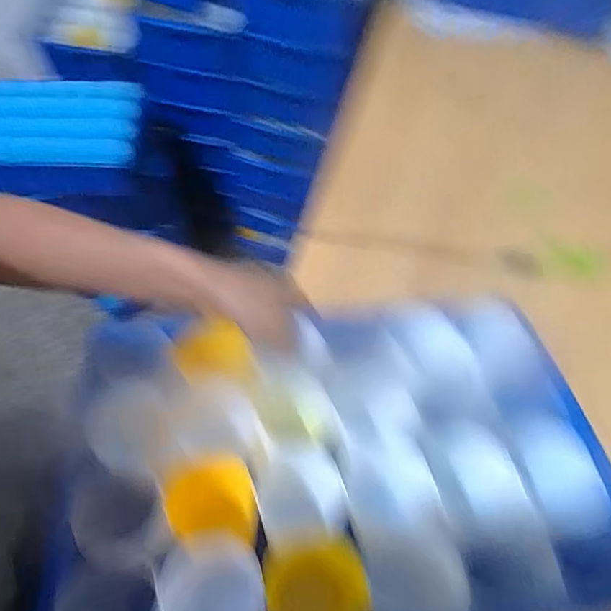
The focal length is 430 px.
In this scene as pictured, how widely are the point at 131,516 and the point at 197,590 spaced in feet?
0.219

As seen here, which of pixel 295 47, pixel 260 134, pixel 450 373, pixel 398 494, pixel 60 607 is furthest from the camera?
pixel 260 134

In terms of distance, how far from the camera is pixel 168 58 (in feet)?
3.678

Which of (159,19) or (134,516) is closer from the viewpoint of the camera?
(134,516)

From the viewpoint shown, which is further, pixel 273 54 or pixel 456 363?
pixel 273 54

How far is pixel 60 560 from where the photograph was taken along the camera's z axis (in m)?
0.248

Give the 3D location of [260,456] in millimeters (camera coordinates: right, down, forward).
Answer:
(-34, 115, 308)

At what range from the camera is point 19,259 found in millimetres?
336

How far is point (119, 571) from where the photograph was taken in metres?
0.253

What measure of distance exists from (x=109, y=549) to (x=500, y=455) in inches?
11.39

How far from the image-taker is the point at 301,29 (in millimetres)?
1018

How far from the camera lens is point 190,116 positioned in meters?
1.238

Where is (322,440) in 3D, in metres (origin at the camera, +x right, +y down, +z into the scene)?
(0.013, 0.105, 0.317)

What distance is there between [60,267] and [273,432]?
21.7 cm

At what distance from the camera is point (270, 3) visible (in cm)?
98.8

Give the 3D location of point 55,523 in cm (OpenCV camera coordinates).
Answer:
(-16.4, 14.3, 25.6)

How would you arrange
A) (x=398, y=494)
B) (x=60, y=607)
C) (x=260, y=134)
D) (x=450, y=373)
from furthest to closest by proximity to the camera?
1. (x=260, y=134)
2. (x=450, y=373)
3. (x=398, y=494)
4. (x=60, y=607)

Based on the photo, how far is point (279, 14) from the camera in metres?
0.998

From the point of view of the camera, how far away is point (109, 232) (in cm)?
35.8

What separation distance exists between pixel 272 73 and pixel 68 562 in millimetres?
1098

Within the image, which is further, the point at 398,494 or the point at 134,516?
the point at 398,494

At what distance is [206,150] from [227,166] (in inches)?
2.83

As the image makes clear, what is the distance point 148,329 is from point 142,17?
3.246 feet
